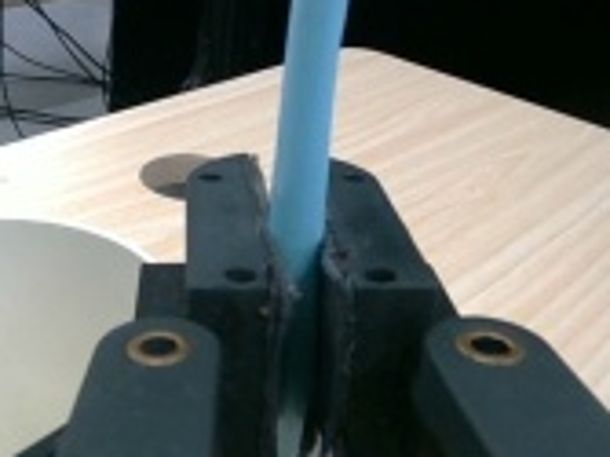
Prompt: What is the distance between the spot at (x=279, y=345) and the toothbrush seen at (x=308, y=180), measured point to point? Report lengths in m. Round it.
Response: 0.02 meters

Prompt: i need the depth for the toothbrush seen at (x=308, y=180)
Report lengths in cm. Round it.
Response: 9 centimeters

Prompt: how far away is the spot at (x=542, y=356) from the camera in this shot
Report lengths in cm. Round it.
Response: 7 centimeters

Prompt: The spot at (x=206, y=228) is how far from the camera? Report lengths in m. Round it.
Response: 0.09 meters

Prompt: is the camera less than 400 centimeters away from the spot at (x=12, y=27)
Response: Yes

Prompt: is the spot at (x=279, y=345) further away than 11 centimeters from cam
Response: No

